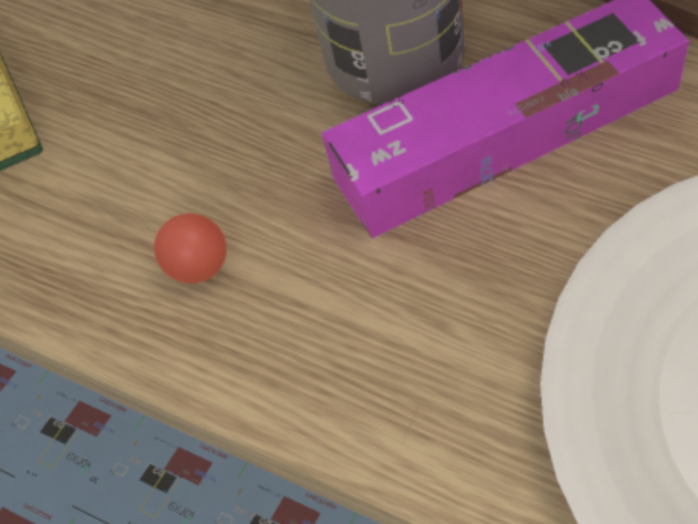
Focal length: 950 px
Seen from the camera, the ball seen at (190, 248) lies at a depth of 48 cm.
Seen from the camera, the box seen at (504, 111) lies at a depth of 48 cm.
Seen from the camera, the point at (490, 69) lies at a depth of 50 cm.
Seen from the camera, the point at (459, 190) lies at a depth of 50 cm.
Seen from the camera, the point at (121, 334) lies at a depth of 49 cm.
